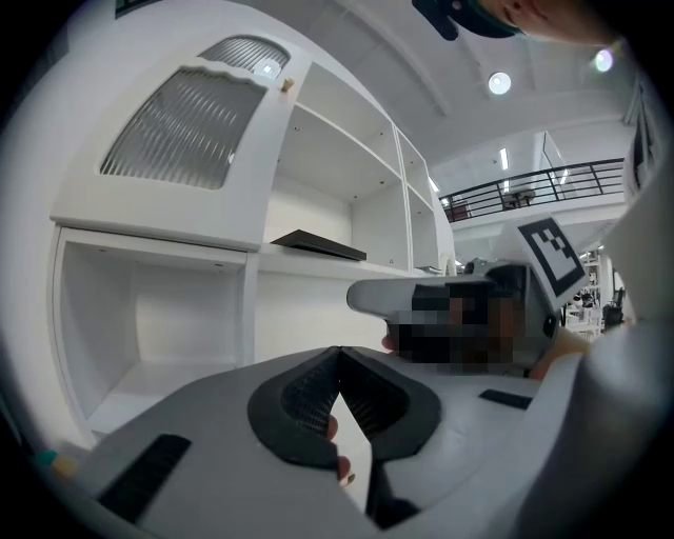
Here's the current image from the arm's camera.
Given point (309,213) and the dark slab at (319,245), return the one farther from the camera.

point (309,213)

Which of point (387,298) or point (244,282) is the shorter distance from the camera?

point (387,298)

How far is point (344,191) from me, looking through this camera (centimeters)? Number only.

54.9

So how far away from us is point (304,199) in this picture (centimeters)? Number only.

50.8

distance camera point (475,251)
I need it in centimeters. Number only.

410.5

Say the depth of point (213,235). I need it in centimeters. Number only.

14.5

